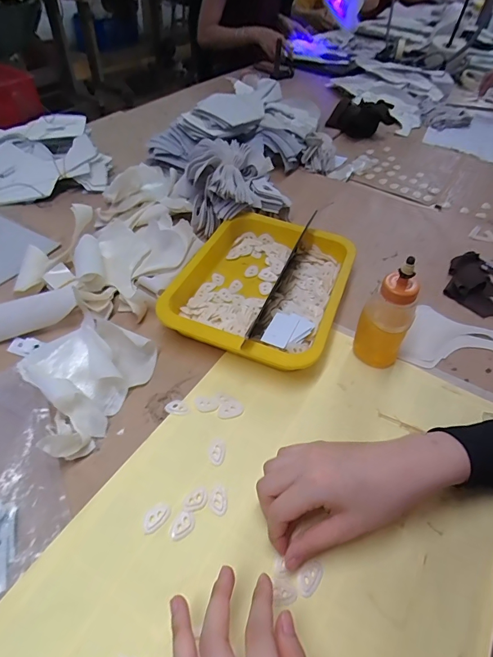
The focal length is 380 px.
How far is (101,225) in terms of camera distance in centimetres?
58.6

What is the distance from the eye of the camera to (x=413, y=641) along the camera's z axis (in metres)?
0.275

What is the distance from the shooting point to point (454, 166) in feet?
2.905

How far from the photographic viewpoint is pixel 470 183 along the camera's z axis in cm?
83.0

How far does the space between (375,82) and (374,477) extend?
137.3 centimetres

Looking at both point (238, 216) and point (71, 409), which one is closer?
point (71, 409)

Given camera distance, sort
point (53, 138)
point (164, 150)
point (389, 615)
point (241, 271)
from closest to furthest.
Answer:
point (389, 615), point (241, 271), point (53, 138), point (164, 150)

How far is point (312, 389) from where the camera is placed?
414mm

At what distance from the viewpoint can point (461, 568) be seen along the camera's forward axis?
12.03 inches

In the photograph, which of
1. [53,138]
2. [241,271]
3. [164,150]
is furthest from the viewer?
[164,150]

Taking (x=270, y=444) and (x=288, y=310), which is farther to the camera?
(x=288, y=310)

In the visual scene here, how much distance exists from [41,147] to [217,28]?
0.955m

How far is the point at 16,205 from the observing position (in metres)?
0.628

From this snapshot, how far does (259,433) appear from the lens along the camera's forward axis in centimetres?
38.3

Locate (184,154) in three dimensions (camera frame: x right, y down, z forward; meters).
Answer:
(-0.112, -0.313, 0.682)

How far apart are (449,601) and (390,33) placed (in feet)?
7.296

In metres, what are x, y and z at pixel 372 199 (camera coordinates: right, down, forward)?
(0.232, -0.237, 0.693)

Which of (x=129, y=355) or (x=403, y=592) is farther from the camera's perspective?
(x=129, y=355)

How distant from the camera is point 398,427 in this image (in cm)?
38.7

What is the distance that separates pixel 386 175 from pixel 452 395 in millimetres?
583

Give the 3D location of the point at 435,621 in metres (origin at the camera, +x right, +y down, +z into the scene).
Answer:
(0.141, 0.219, 0.283)

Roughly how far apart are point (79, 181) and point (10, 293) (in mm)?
278

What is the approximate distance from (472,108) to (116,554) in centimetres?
145.3
